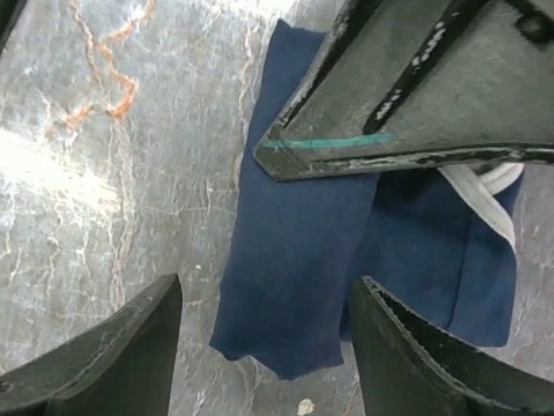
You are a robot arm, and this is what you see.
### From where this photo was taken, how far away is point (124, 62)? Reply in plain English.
The depth is 17.2 centimetres.

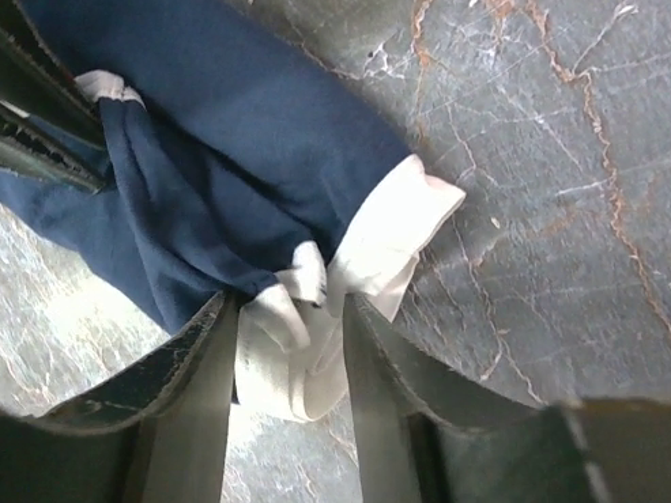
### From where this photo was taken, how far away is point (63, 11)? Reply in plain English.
The depth is 14.4 centimetres.

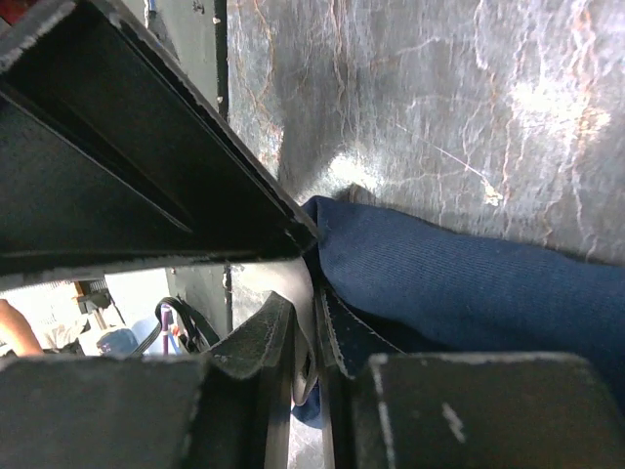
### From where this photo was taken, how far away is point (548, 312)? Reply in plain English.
The depth is 7.7 centimetres.

